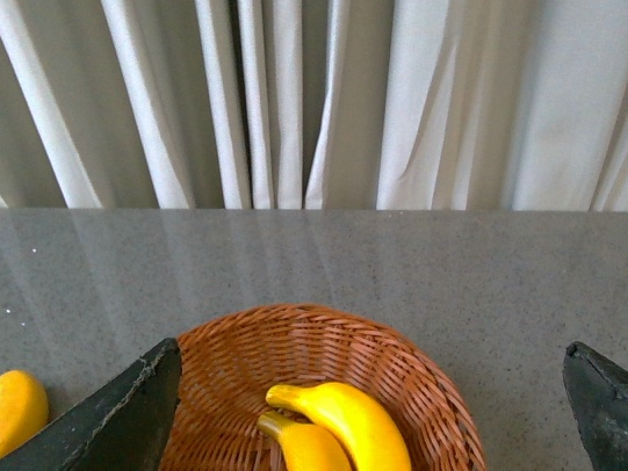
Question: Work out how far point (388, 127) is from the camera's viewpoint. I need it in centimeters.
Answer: 56.6 cm

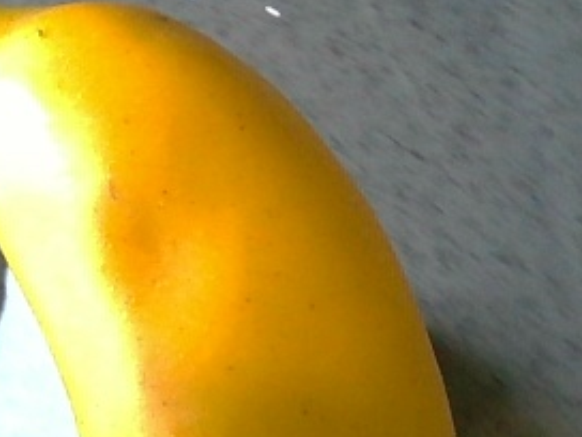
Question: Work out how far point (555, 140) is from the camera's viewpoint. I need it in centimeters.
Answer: 26.9 cm

